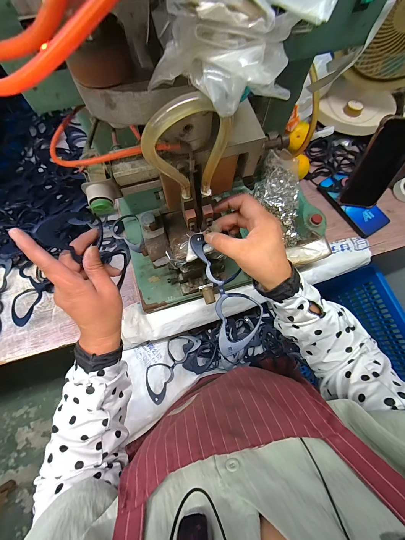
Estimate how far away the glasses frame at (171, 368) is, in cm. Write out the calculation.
Edge pixels: (196, 337), (152, 401)
Actual span ≈ 16.7 cm
Span in the image = sqrt((196 - 152)^2 + (401 - 337)^2) = 78 px
Focal length ≈ 230 px
Depth = focal length * actual span / span in the image = 230 * 16.7 / 78 = 49.2 cm
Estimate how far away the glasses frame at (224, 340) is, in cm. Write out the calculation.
Edge pixels: (201, 232), (236, 355)
Actual span ≈ 15.7 cm
Span in the image = sqrt((236 - 201)^2 + (355 - 232)^2) = 128 px
Depth = focal length * actual span / span in the image = 230 * 15.7 / 128 = 28.2 cm
